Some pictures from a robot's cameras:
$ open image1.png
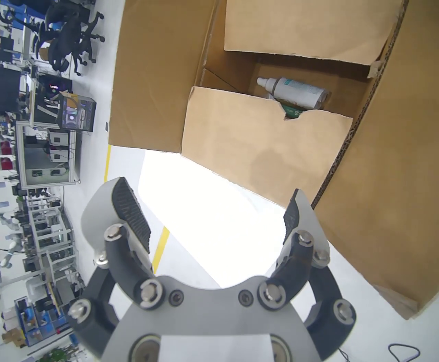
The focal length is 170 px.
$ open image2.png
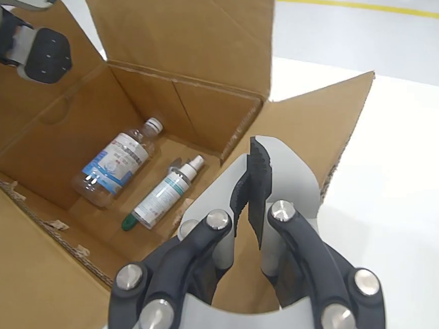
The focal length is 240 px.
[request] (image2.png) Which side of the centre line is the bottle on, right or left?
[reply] left
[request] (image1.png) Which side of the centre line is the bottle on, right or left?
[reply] right
